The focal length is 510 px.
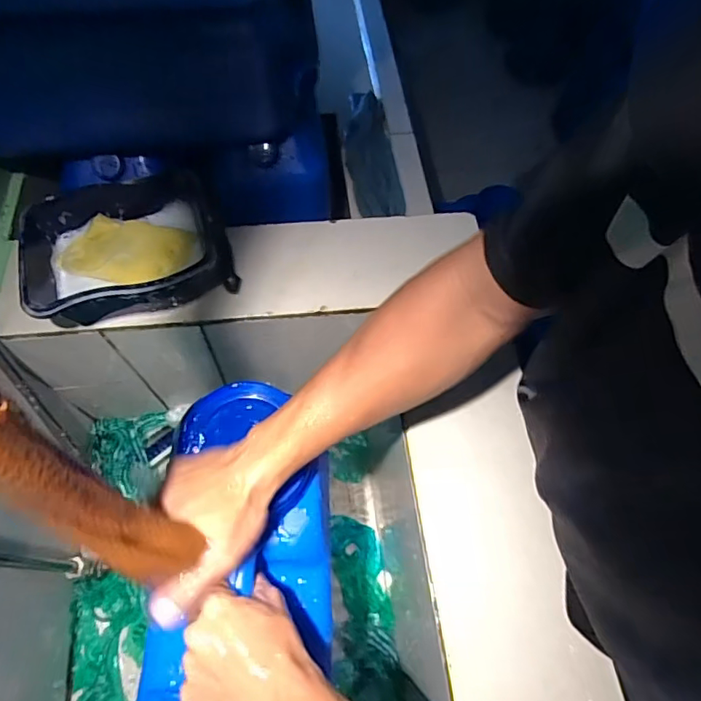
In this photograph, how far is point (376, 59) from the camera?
40.01 inches

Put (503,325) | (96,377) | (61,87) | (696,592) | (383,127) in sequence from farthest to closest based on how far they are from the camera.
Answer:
(383,127) > (96,377) > (61,87) > (503,325) > (696,592)

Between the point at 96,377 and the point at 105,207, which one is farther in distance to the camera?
the point at 96,377

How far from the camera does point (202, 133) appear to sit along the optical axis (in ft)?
1.84

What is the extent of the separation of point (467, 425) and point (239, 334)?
332 millimetres

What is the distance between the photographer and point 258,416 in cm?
47.8

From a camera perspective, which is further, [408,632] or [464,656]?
[408,632]

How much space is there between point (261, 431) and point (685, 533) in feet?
0.90

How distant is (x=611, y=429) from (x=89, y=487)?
0.30 meters

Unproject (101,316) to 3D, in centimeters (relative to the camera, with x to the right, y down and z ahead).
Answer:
(-29.2, -4.1, 57.8)

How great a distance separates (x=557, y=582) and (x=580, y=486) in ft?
0.63

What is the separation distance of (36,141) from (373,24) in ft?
2.77

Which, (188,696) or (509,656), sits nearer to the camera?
(188,696)

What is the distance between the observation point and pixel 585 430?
33.8 centimetres

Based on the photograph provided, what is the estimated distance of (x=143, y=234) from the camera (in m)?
0.58

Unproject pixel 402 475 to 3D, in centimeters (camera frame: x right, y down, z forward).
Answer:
(8.3, 20.4, 89.8)

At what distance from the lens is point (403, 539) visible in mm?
859

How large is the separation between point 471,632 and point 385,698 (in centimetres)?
33.3

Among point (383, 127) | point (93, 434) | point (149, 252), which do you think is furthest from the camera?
point (383, 127)

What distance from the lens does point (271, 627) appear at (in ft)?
1.29

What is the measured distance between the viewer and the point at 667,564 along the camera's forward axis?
0.942ft

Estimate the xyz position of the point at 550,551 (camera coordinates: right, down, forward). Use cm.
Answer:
(18.2, 18.1, 51.3)

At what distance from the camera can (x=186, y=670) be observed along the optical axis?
0.38 meters
